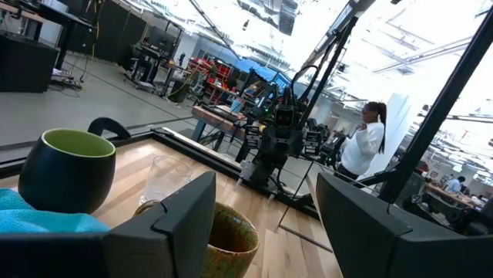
the turquoise cloth at 23,219 sideways distance from gripper (inches; count right as positive) ... -10
the turquoise cloth at 23,219 vertical offset from gripper line, tool frame (inches; use signs: + is up) ... -5
the turquoise cloth at 23,219 distance from viewpoint (inches) ... 11
